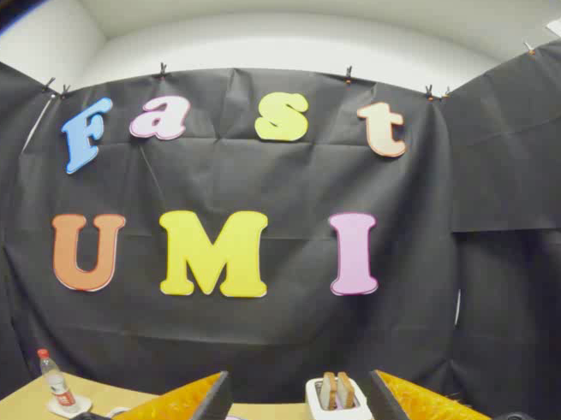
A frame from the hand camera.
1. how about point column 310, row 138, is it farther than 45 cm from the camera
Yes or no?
Yes
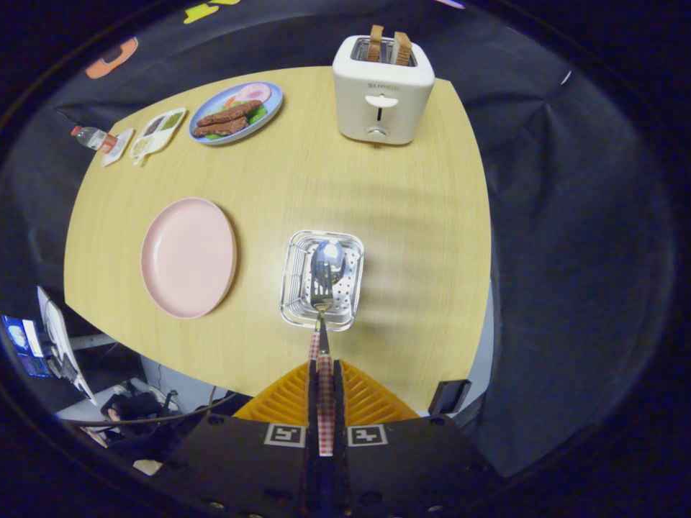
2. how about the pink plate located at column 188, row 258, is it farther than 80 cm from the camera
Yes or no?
No
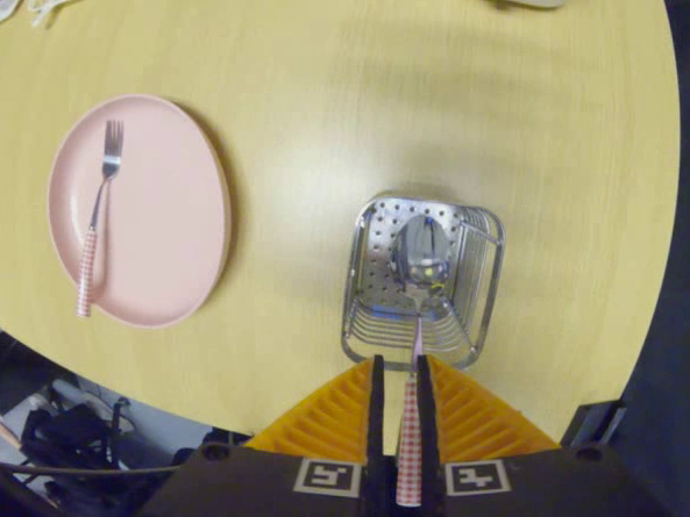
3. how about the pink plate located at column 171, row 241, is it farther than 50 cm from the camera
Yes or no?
No
